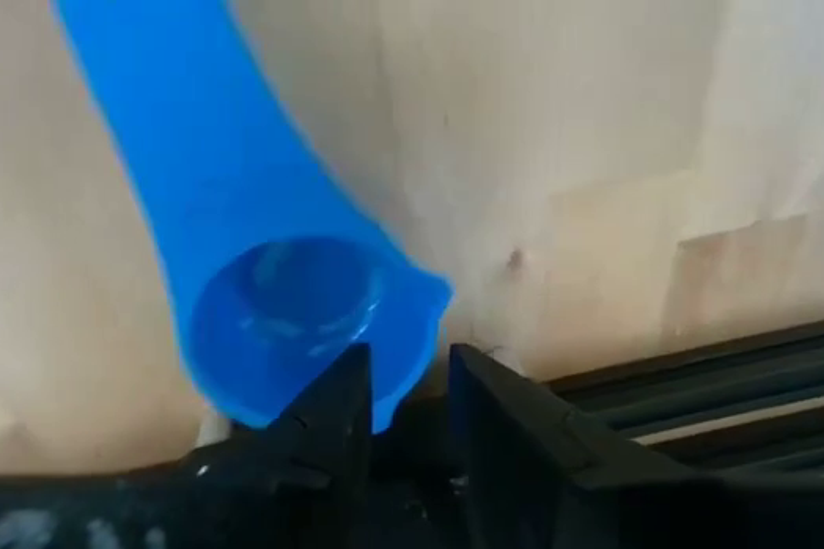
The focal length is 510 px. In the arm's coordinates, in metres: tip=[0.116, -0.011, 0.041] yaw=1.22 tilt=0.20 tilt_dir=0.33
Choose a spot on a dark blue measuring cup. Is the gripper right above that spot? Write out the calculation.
Dark blue measuring cup: at (293, 282)
Going straight down, the gripper lands at: (384, 269)
Gap right in the image ≈ -0.026 m
Gap up in the image ≈ -0.003 m
Image right, in the arm's axes = (cos(yaw), sin(yaw)) = (cos(1.22), sin(1.22)) = (0.344, 0.939)
Image up, in the arm's axes = (-sin(yaw), cos(yaw)) = (-0.939, 0.344)
Move = gap right × image right + gap up × image up = -0.026 × (0.344, 0.939) + (-0.003) × (-0.939, 0.344) = (-0.006, -0.025) m
Goal = tip + move = (0.116, -0.011) + (-0.006, -0.025) = (0.110, -0.036) m
Length of the move = √((-0.006)² + (-0.025)²) = 0.026 m
Lined up (within 0.02 m)? 0.026 ≥ 0.02, so no
